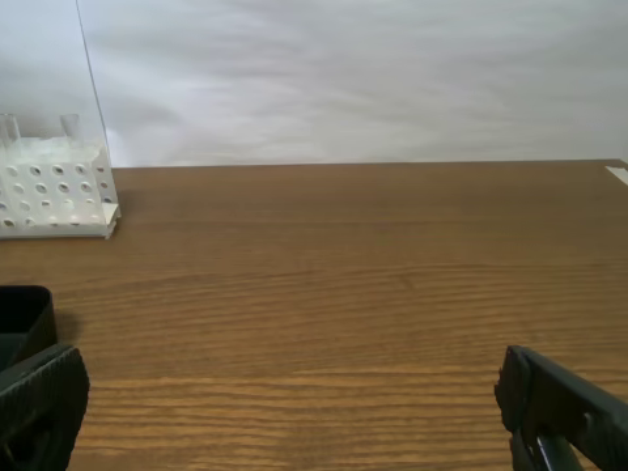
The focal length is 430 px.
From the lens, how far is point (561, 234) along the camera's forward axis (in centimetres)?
49.3

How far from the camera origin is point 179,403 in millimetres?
282

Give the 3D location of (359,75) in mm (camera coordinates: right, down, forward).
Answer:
(60, -215, 580)

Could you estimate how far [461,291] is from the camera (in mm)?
399

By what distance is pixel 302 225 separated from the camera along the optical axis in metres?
0.487

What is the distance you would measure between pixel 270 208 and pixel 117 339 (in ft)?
0.801

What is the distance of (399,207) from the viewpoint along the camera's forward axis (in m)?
0.533

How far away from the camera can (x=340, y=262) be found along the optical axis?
1.412 ft

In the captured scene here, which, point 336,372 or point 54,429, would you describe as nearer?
point 54,429

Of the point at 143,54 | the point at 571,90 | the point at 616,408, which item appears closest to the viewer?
the point at 616,408

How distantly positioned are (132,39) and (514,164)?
0.564 metres

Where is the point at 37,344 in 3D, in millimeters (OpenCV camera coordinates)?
(-189, 74, 280)

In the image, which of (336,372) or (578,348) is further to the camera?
(578,348)

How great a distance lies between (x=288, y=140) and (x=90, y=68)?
273 mm

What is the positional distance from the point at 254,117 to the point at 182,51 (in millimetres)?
123

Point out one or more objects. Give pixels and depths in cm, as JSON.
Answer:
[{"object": "rack", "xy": [12, 190], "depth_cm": 41.8}]

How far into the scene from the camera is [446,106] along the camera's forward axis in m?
0.617

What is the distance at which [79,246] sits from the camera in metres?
0.434
